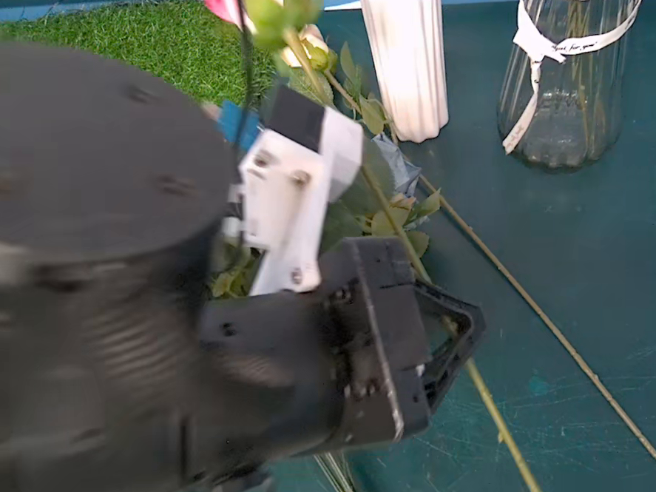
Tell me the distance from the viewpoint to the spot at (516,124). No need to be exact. 38 cm.
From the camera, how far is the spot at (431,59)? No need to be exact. 39 cm.
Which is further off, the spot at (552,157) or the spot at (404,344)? The spot at (552,157).
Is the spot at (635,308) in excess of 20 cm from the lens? Yes.
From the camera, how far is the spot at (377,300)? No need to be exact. 18 cm.
